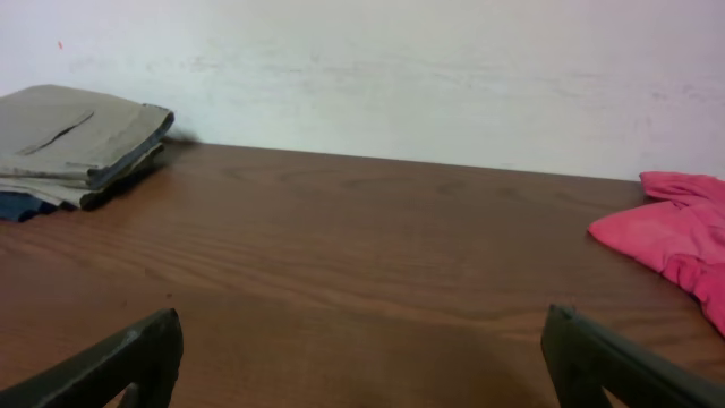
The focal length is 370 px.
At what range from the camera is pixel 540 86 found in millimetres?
513

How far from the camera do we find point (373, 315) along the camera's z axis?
1.060 feet

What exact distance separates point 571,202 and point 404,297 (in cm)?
30.3

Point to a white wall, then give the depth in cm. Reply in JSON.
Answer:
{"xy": [363, 68], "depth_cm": 54.6}

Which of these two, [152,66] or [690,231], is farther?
[152,66]

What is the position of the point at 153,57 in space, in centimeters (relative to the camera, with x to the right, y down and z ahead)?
(-34.4, -24.2, 60.9)

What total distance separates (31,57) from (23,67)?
0.113 feet

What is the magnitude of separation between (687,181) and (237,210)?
23.21 inches

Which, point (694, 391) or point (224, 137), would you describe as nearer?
point (694, 391)

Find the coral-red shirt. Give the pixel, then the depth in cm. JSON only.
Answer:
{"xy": [680, 231], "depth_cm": 39.7}

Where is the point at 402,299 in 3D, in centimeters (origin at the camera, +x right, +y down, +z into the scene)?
(4.0, 9.0, 34.0)

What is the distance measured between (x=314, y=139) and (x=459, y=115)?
9.38 inches

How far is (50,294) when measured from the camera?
34.2cm

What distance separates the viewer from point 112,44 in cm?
61.4

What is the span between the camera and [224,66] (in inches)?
23.26

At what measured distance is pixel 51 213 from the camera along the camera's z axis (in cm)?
46.5

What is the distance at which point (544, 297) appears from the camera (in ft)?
1.126

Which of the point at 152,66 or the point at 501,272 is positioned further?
the point at 152,66

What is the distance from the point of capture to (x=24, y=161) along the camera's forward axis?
1.510 ft
